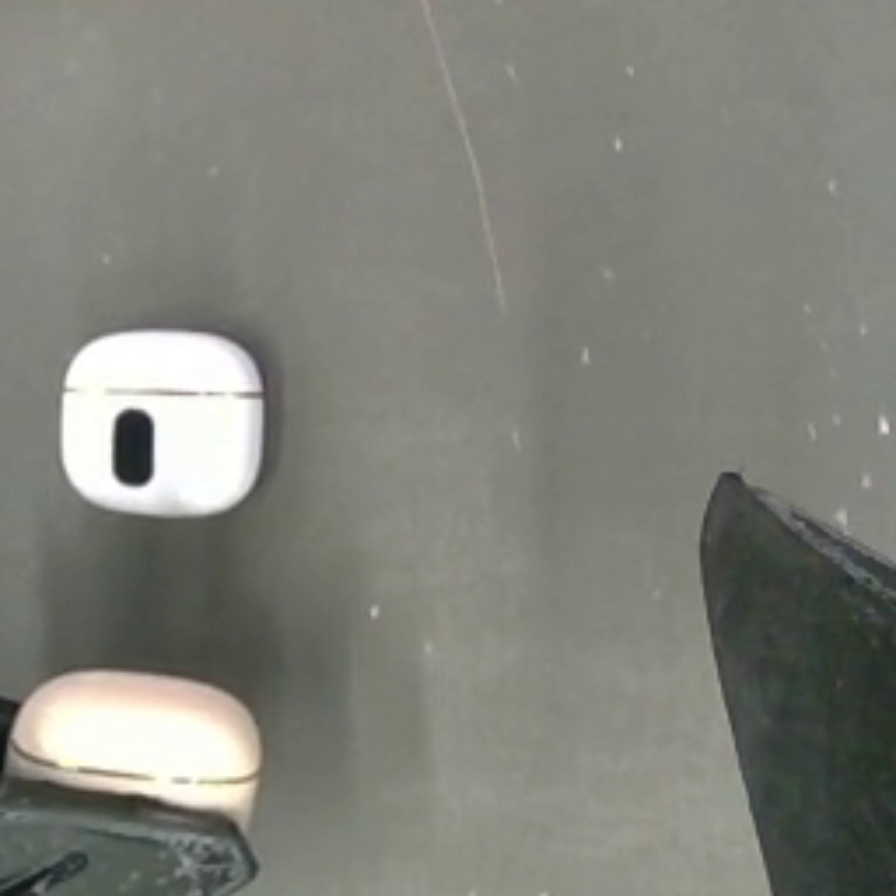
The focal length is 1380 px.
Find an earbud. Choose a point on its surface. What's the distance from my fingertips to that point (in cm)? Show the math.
Where the fingertips would meet: at (293, 516), depth ≈ 14.9 cm
Earbud: at (124, 736), depth ≈ 28.4 cm
Forward = object depth - fingertip depth = 28.4 - 14.9 = 13.5 cm
Right of the fingertips ≈ -3.9 cm
Down from the fingertips ≈ 6.4 cm
Distance = √(forward² + right² + down²) = √(13.5² + (-3.9)² + 6.4²) = 15.4 cm
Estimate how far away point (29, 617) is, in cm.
36.9
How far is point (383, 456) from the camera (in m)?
0.327
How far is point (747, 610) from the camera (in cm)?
13.5
